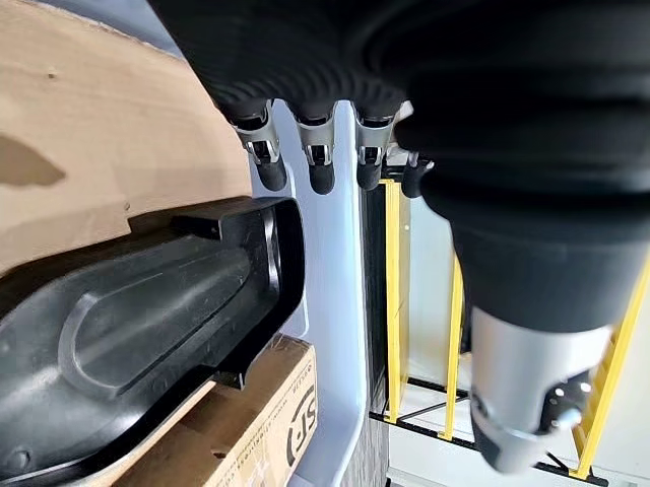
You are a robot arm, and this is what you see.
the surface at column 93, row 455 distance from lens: 18 cm
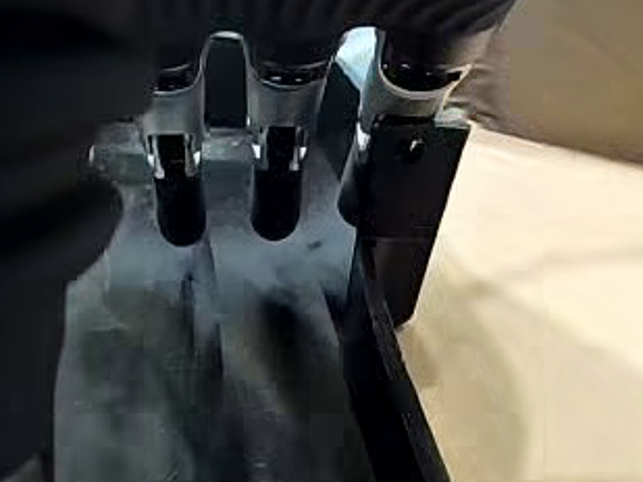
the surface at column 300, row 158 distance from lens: 16 cm
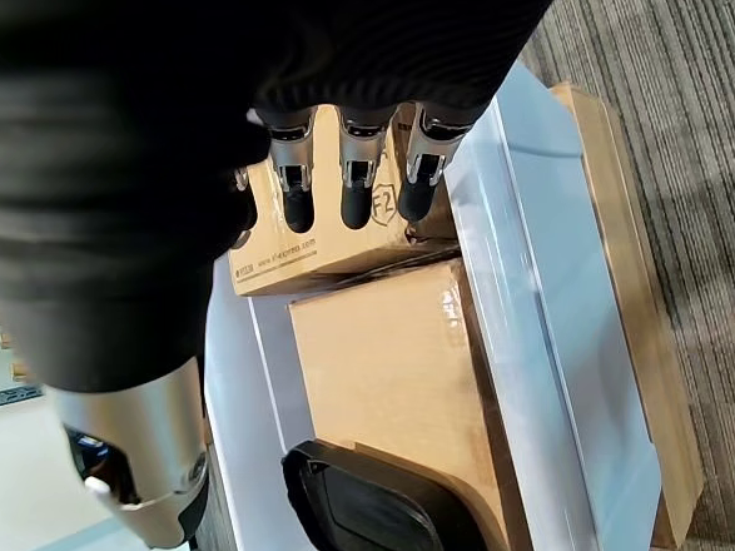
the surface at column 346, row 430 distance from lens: 38 cm
